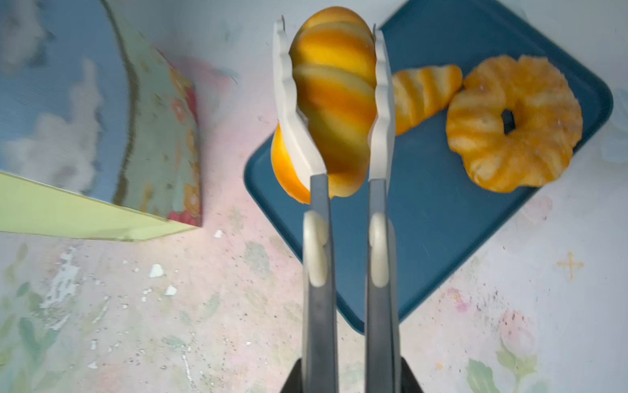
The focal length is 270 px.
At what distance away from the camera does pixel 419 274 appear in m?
0.291

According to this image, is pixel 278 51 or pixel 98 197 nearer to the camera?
pixel 278 51

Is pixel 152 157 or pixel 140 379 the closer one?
pixel 152 157

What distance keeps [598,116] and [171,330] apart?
22.49 inches

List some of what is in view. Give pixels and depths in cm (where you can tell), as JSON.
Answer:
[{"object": "tray", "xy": [455, 236], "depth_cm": 28.8}, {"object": "ring", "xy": [547, 101]}, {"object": "roll", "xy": [339, 131]}]

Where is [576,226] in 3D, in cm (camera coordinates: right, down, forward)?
(28.7, 2.9, 26.1)

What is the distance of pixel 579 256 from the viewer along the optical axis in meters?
0.255

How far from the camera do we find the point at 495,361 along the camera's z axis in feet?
0.838

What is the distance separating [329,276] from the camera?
7.6cm

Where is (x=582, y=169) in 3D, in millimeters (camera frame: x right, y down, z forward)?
(302, -29, 272)

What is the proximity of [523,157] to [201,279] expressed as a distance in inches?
15.85

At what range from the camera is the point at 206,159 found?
1.350 ft

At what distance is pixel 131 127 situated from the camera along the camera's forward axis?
28.4cm

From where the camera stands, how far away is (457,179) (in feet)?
0.986

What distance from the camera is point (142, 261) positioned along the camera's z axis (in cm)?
40.5

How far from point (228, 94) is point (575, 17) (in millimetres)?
462

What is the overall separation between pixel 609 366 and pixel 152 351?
0.527m

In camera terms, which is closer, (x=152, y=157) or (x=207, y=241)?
(x=152, y=157)
